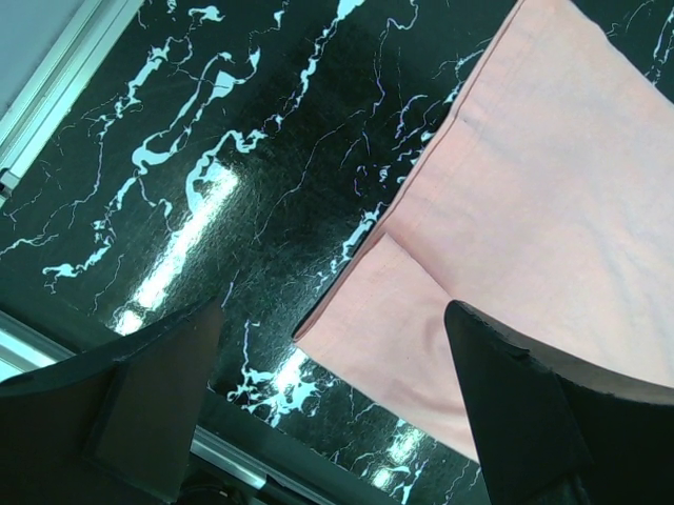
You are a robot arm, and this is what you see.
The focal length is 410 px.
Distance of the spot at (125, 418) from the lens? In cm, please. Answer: ~8.3 centimeters
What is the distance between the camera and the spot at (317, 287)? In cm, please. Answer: ~32.2 centimeters
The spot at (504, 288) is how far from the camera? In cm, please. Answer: ~34.2 centimeters
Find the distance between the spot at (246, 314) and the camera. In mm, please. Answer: ~317 millimeters
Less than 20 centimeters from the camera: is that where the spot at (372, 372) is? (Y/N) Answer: N
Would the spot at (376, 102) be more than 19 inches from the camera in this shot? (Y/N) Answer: N
